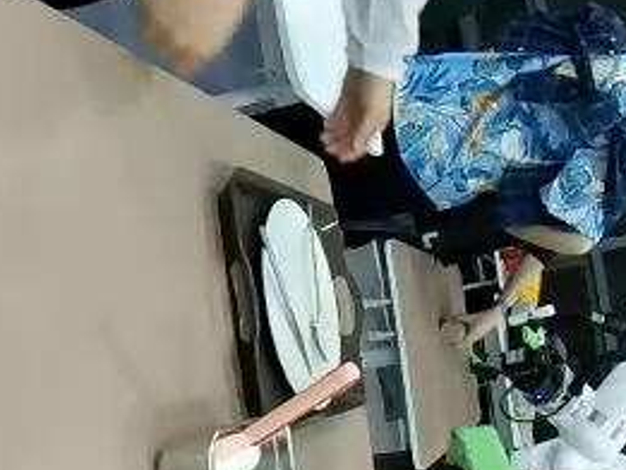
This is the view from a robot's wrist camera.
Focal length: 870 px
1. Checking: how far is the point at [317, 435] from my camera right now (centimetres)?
106.2 centimetres
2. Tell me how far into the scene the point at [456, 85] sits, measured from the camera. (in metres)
2.021 metres
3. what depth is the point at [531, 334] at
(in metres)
1.311 metres
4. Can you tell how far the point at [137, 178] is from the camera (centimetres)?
73.8 centimetres
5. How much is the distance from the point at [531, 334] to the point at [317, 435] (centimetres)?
42.2 centimetres
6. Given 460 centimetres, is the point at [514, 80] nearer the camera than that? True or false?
true
